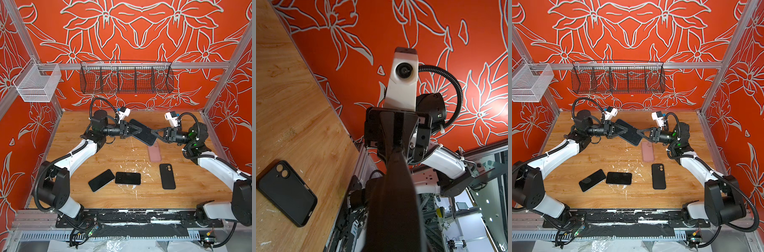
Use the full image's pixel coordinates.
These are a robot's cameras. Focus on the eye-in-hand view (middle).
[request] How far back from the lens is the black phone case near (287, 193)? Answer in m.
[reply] About 0.331 meters.
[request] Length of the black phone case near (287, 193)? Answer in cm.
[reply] About 15.0 centimeters.
